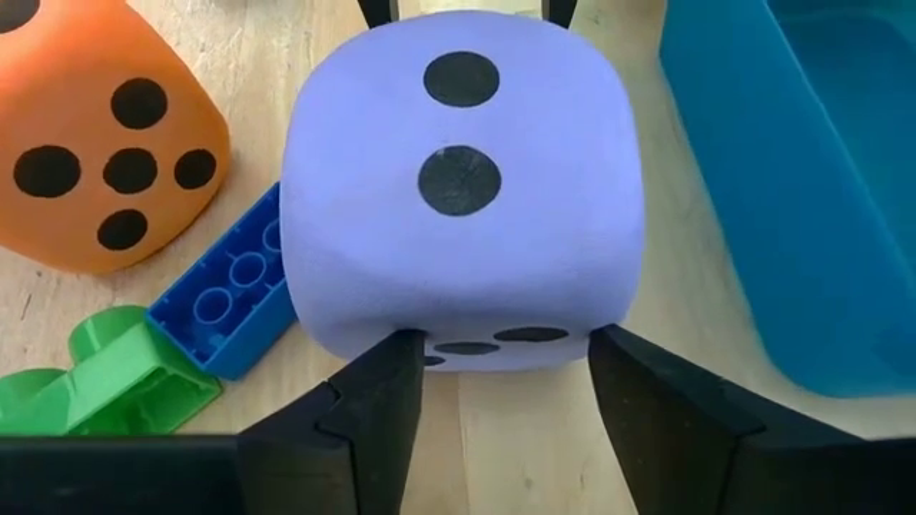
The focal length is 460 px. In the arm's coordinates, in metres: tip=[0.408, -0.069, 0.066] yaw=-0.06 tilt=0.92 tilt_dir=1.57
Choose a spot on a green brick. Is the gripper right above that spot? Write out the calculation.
Green brick: at (116, 378)
Going straight down, the gripper lands at: (504, 338)
Offset right in the picture ≈ -0.113 m
Offset up in the picture ≈ -0.001 m
Picture right, in the arm's axes = (cos(yaw), sin(yaw)) = (cos(-0.06), sin(-0.06)) = (0.998, -0.060)
Picture up, in the arm's axes = (-sin(yaw), cos(yaw)) = (0.060, 0.998)
Move = offset right × picture right + offset up × picture up = -0.113 × (0.998, -0.060) + (-0.001) × (0.060, 0.998) = (-0.113, 0.006) m
Target = tip + move = (0.408, -0.069) + (-0.113, 0.006) = (0.295, -0.063) m
Length of the move = √((-0.113)² + 0.006²) = 0.113 m
Lined up (within 0.02 m)? 0.113 ≥ 0.02, so no
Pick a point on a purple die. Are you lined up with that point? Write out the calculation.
Purple die: at (458, 188)
Going straight down, the gripper lands at: (504, 338)
Offset right in the picture ≈ -0.008 m
Offset up in the picture ≈ 0.021 m
Picture right, in the arm's axes = (cos(yaw), sin(yaw)) = (cos(-0.06), sin(-0.06)) = (0.998, -0.060)
Picture up, in the arm's axes = (-sin(yaw), cos(yaw)) = (0.060, 0.998)
Move = offset right × picture right + offset up × picture up = -0.008 × (0.998, -0.060) + 0.021 × (0.060, 0.998) = (-0.007, 0.021) m
Target = tip + move = (0.408, -0.069) + (-0.007, 0.021) = (0.401, -0.048) m
Length of the move = √((-0.007)² + 0.021²) = 0.022 m
Lined up (within 0.02 m)? 0.022 ≥ 0.02, so no
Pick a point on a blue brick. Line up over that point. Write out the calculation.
Blue brick: at (231, 292)
Going straight down, the gripper lands at: (504, 338)
Offset right in the picture ≈ -0.090 m
Offset up in the picture ≈ 0.032 m
Picture right, in the arm's axes = (cos(yaw), sin(yaw)) = (cos(-0.06), sin(-0.06)) = (0.998, -0.060)
Picture up, in the arm's axes = (-sin(yaw), cos(yaw)) = (0.060, 0.998)
Move = offset right × picture right + offset up × picture up = -0.090 × (0.998, -0.060) + 0.032 × (0.060, 0.998) = (-0.088, 0.037) m
Target = tip + move = (0.408, -0.069) + (-0.088, 0.037) = (0.320, -0.032) m
Length of the move = √((-0.088)² + 0.037²) = 0.095 m
Lined up before the move (within 0.02 m)? 0.095 ≥ 0.02, so no
